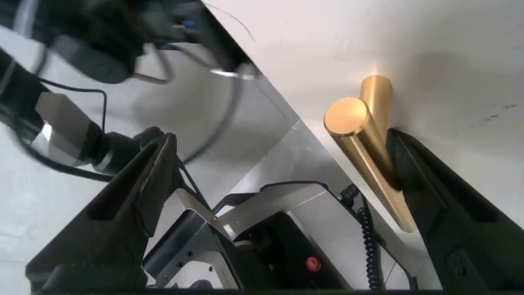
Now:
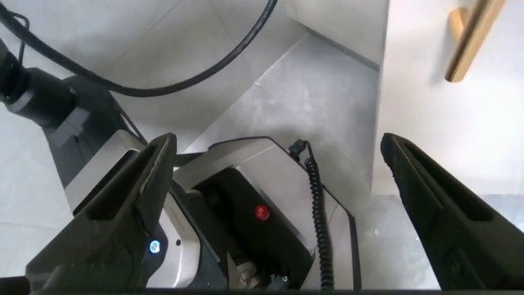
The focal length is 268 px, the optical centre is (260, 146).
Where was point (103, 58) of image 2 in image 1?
[167, 114]
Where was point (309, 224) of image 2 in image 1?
[363, 283]
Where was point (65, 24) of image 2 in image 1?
[136, 92]
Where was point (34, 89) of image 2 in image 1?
[113, 151]
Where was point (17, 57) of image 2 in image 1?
[100, 126]
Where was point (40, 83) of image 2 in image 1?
[117, 145]
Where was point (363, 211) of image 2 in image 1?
[428, 274]
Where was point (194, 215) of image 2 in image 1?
[237, 276]
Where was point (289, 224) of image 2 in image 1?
[341, 279]
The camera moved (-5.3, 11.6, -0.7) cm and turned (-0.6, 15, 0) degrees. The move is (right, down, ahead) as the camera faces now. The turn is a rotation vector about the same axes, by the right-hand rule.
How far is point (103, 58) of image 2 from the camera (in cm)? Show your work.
In image 1: (167, 114)
Lens distortion: small
Without the rotation = (167, 114) rotated by (0.6, -15, 0) degrees = (78, 106)
Shift in y = 106 − 58 = 48 px
Pixels from centre = 106 − 146 = -40 px
Depth = (focal length × move down − pixels from centre × move ahead) / shift = (268 × 11.6 − (-40) × (-0.7)) / 48 = (3108.8 − 28) / 48 = 3080.8 / 48 = 64.2 cm
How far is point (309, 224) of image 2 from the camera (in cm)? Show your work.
In image 1: (363, 283)
Lens distortion: small
Without the rotation = (363, 283) rotated by (0.6, -15, 0) degrees = (288, 271)
Shift in y = 271 − 224 = 47 px
Pixels from centre = 271 − 146 = 125 px
Depth = (focal length × move down − pixels from centre × move ahead) / shift = (268 × 11.6 − 125 × (-0.7)) / 47 = (3108.8 − (-87.5)) / 47 = 3196.3 / 47 = 68.0 cm
